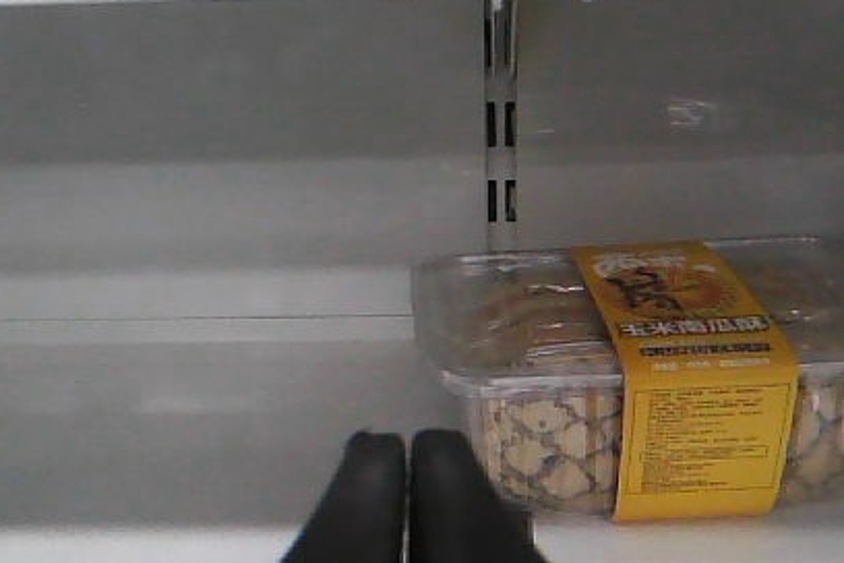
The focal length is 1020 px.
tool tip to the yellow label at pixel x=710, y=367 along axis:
285 mm
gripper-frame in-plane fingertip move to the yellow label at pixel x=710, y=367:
131 mm right; 132 mm down
